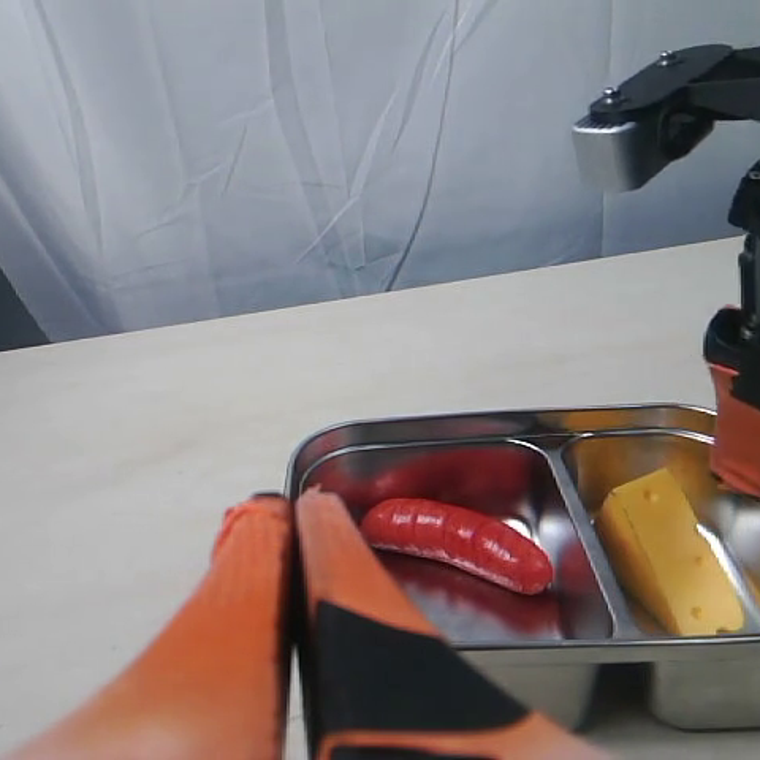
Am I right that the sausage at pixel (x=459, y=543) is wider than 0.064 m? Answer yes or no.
No.
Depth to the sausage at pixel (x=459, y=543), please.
38.3 cm.
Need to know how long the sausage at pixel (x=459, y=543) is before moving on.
9.5 cm.
